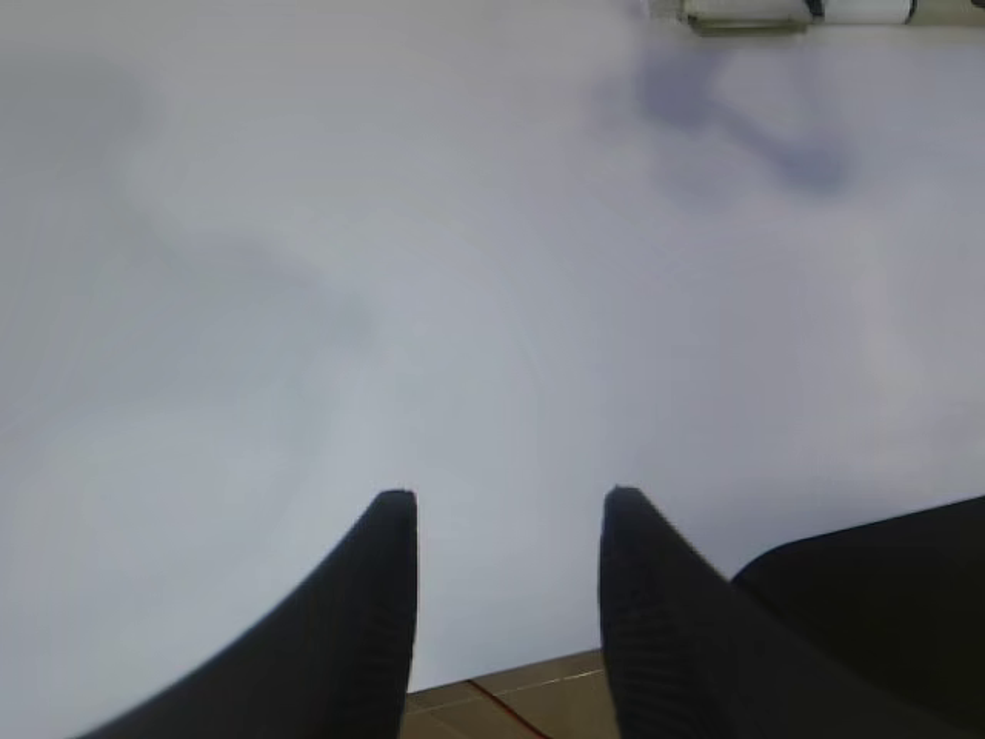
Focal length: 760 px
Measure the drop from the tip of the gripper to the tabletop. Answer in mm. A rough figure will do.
roughly 189mm
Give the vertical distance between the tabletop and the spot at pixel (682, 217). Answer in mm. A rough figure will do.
roughly 0mm
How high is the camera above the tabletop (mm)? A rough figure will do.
roughly 307mm
